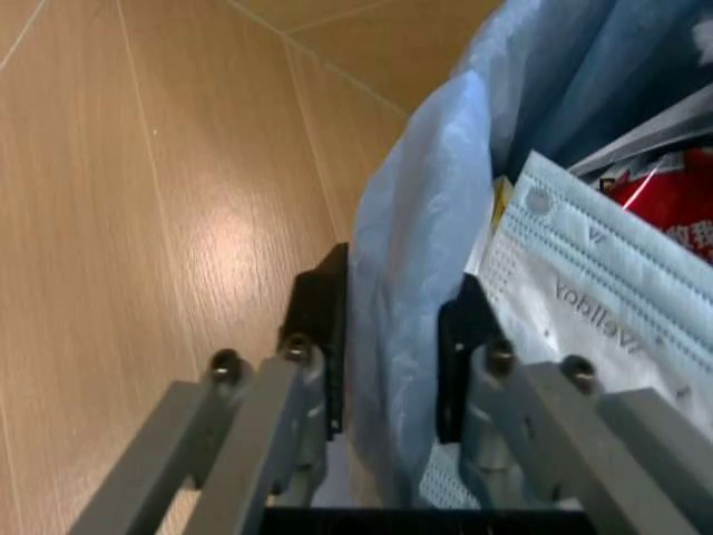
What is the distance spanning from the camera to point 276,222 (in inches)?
12.67

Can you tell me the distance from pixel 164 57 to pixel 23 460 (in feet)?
0.882

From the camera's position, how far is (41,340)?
285mm

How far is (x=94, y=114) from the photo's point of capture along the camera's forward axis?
0.311 meters

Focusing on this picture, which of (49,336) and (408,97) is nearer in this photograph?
(49,336)

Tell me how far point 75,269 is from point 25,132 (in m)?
0.098

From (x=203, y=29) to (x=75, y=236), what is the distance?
6.92 inches

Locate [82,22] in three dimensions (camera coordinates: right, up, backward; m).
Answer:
(-0.238, 0.164, -0.318)

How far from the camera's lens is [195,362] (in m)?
0.298

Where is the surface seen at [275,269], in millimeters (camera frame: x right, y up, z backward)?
(-67, 1, -316)

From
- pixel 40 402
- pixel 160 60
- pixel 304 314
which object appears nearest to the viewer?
pixel 304 314

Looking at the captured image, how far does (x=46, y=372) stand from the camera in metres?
0.283

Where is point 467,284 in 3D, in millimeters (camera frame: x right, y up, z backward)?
(37, -4, -117)

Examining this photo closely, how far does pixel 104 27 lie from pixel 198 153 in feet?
0.395

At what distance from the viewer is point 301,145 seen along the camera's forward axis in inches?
13.12

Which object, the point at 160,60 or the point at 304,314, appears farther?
the point at 160,60

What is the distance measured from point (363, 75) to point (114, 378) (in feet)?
0.965

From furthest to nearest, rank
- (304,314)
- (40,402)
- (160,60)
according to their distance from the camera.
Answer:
(160,60)
(40,402)
(304,314)

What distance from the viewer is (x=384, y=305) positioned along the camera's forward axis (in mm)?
116

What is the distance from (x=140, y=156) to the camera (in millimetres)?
312

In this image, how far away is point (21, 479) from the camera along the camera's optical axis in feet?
0.890

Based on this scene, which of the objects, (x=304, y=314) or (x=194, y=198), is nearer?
(x=304, y=314)
